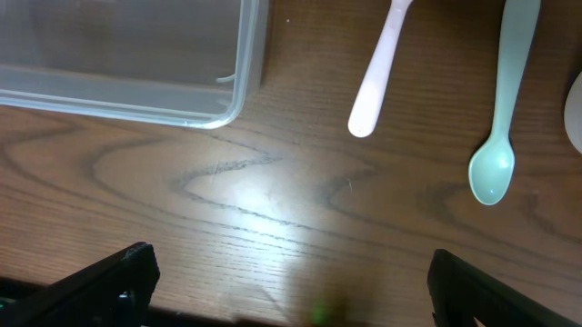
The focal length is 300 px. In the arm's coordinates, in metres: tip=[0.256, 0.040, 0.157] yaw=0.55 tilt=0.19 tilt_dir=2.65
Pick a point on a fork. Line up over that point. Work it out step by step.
Fork: at (375, 86)
Going straight down, the gripper lands at: (307, 151)
Gap right in the image ≈ 0.052 m
Gap up in the image ≈ 0.056 m
Image right, in the arm's axes = (cos(yaw), sin(yaw)) = (cos(0.55), sin(0.55)) = (0.853, 0.523)
Image up, in the arm's axes = (-sin(yaw), cos(yaw)) = (-0.523, 0.853)
Move = gap right * image right + gap up * image up = 0.052 * (0.853, 0.523) + 0.056 * (-0.523, 0.853) = (0.015, 0.075) m
Goal = tip + move = (0.256, 0.040) + (0.015, 0.075) = (0.271, 0.115) m
Distance to move = sqrt(0.015^2 + 0.075^2) = 0.076 m
Already lined up (within 0.02 m)? 0.076 >= 0.02, so no
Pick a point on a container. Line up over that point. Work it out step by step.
Container: at (250, 54)
Going straight down, the gripper lands at: (307, 151)
Gap right in the image ≈ -0.048 m
Gap up in the image ≈ 0.080 m
Image right, in the arm's axes = (cos(yaw), sin(yaw)) = (cos(0.55), sin(0.55)) = (0.853, 0.523)
Image up, in the arm's axes = (-sin(yaw), cos(yaw)) = (-0.523, 0.853)
Move = gap right * image right + gap up * image up = -0.048 * (0.853, 0.523) + 0.080 * (-0.523, 0.853) = (-0.083, 0.043) m
Goal = tip + move = (0.256, 0.040) + (-0.083, 0.043) = (0.173, 0.083) m
Distance to move = sqrt((-0.083)^2 + 0.043^2) = 0.093 m
Already lined up (within 0.02 m)? 0.093 >= 0.02, so no
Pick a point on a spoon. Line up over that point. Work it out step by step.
Spoon: at (496, 168)
Going straight down, the gripper lands at: (307, 151)
Gap right in the image ≈ 0.151 m
Gap up in the image ≈ -0.006 m
Image right, in the arm's axes = (cos(yaw), sin(yaw)) = (cos(0.55), sin(0.55)) = (0.853, 0.523)
Image up, in the arm's axes = (-sin(yaw), cos(yaw)) = (-0.523, 0.853)
Move = gap right * image right + gap up * image up = 0.151 * (0.853, 0.523) + (-0.006) * (-0.523, 0.853) = (0.132, 0.074) m
Goal = tip + move = (0.256, 0.040) + (0.132, 0.074) = (0.388, 0.114) m
Distance to move = sqrt(0.132^2 + 0.074^2) = 0.151 m
Already lined up (within 0.02 m)? 0.151 >= 0.02, so no
